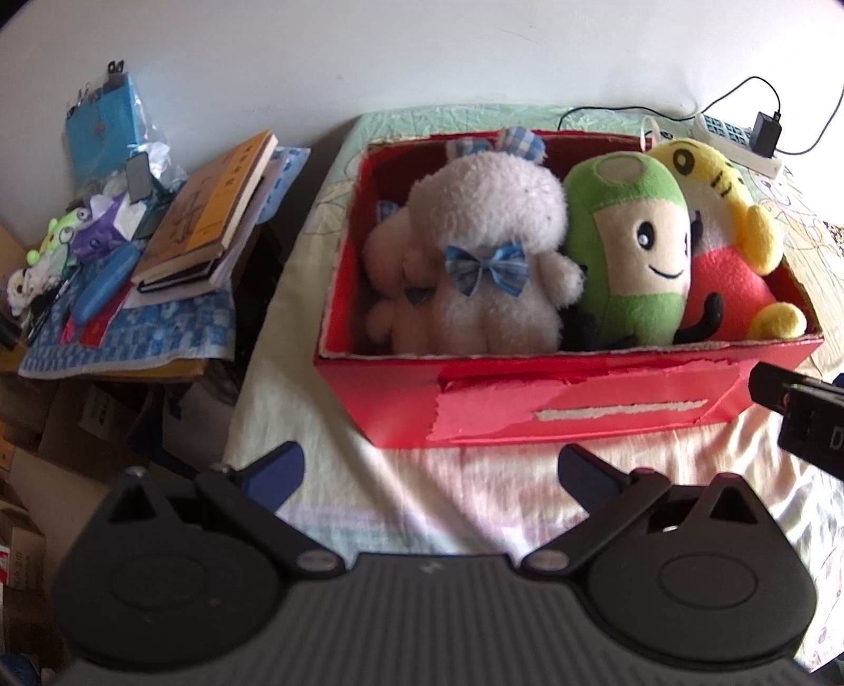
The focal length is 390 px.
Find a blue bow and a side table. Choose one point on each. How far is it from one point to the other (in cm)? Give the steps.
Blue bow: pixel (508, 271), depth ≈ 18.6 cm
Side table: pixel (132, 338), depth ≈ 40.0 cm
Gap in the image plane ≈ 43.0 cm
Depth gap = 40.0 - 18.6 = 21.4 cm
Straight-line distance = √(gap in the image plane² + depth gap²) = √(43.0² + 21.4²) = 48.0 cm
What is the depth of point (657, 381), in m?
0.184
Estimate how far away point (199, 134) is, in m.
0.589
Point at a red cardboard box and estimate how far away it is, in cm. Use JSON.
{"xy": [528, 401], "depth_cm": 20.2}
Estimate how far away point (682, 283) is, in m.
0.177
